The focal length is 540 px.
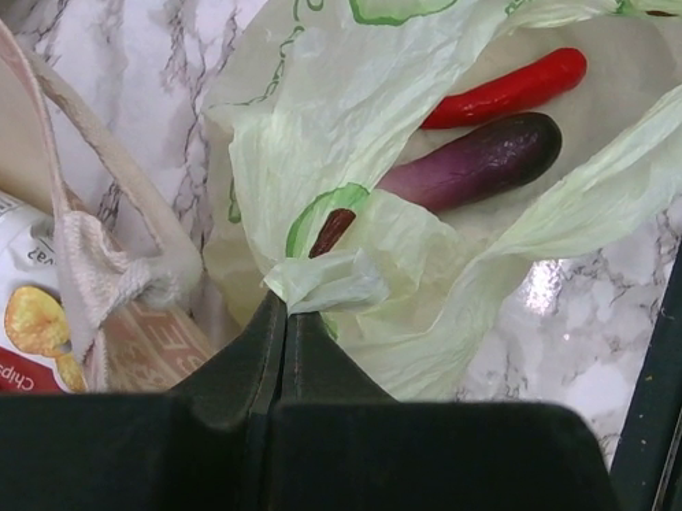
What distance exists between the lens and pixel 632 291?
35.9 cm

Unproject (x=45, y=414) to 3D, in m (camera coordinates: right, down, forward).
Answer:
(-0.018, 0.010, 0.033)

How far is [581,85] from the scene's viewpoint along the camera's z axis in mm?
382

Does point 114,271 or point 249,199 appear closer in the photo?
point 114,271

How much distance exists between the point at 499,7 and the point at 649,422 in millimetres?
282

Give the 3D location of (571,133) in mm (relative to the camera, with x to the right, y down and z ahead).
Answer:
(161, -85, 378)

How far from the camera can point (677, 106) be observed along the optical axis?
22.6 centimetres

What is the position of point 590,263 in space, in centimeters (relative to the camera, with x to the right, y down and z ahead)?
(16.6, 0.5, 36.3)

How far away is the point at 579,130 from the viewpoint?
377 millimetres

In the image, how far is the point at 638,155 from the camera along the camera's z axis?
21.8cm

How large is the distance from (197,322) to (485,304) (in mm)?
227

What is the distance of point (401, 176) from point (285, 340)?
257 mm

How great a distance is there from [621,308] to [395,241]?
0.787 ft

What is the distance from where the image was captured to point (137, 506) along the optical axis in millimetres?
34

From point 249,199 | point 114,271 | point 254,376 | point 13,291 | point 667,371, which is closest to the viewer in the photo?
point 254,376

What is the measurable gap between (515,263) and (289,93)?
0.351ft

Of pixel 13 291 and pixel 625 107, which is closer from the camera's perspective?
pixel 13 291

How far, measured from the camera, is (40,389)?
10.44 inches

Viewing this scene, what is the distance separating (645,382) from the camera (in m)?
0.353

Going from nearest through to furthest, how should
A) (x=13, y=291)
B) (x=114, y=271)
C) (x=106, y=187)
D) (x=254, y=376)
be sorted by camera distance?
(x=254, y=376) < (x=114, y=271) < (x=13, y=291) < (x=106, y=187)

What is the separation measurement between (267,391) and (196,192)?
32.4cm

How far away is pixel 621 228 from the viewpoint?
22.0cm

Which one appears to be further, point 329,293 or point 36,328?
point 36,328
